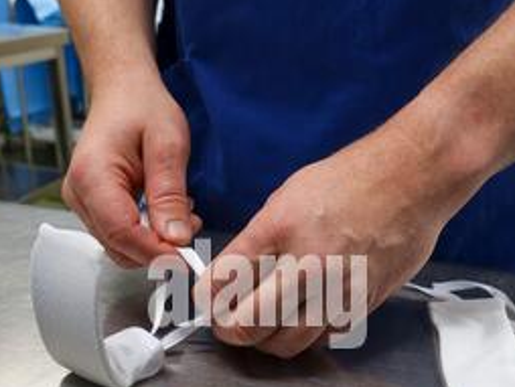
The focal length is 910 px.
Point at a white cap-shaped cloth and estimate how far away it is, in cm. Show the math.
Position in the image: (84, 311)
Edges: (41, 227), (130, 385)
Size in pixels = √((130 − 41)² + (385 − 227)²) = 181 px
Physical size ≈ 10.0 cm
Depth = focal length × physical size ÷ size in pixels = 910 × 10.0 ÷ 181 = 50.3 cm
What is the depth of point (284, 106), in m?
0.654
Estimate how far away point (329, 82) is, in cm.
63.6
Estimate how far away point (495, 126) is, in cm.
49.5
